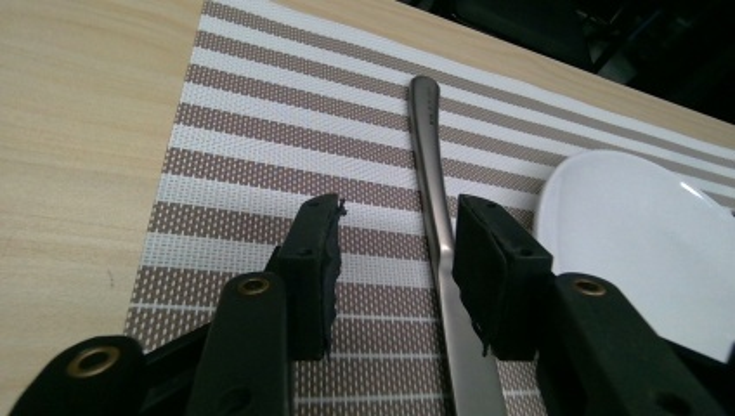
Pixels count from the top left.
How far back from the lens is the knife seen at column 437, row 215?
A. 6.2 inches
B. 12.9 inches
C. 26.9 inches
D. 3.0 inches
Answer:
A. 6.2 inches
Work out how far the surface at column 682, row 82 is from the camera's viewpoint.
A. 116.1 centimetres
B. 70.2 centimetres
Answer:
A. 116.1 centimetres
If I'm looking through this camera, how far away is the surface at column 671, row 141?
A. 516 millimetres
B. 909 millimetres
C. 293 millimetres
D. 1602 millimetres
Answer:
C. 293 millimetres
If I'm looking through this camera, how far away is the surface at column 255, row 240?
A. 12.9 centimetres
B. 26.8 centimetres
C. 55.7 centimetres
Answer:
A. 12.9 centimetres
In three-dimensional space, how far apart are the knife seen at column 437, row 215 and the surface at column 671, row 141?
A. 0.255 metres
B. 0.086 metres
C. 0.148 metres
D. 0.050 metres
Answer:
A. 0.255 metres
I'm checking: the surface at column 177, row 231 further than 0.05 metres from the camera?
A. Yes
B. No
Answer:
A. Yes
